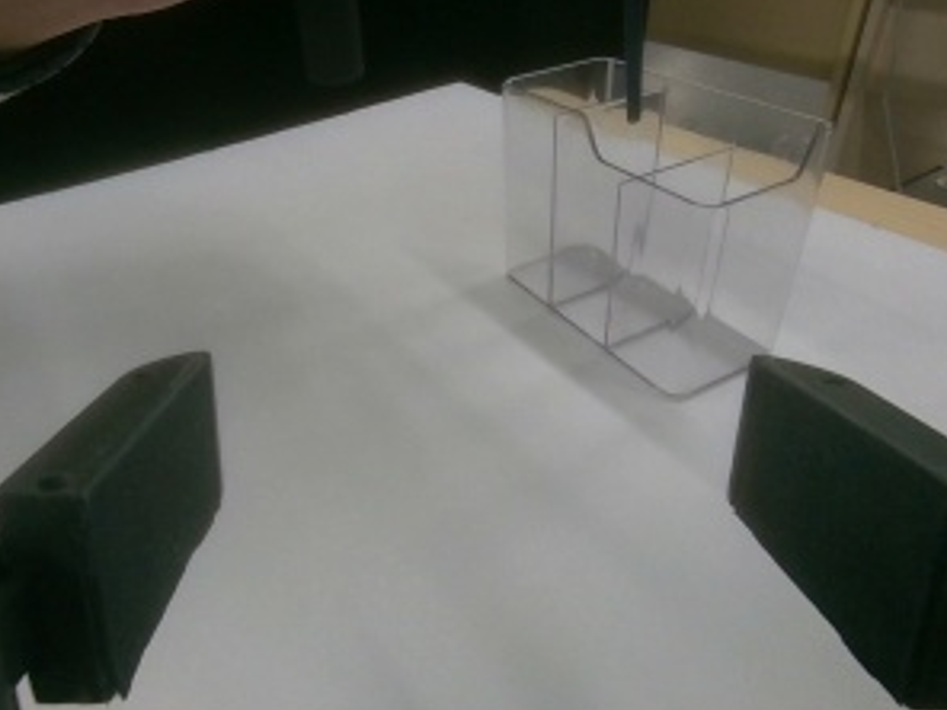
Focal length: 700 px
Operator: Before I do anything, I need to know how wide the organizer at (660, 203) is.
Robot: Approximately 12.8 cm.
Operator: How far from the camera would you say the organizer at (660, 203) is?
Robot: Approximately 24.5 cm.
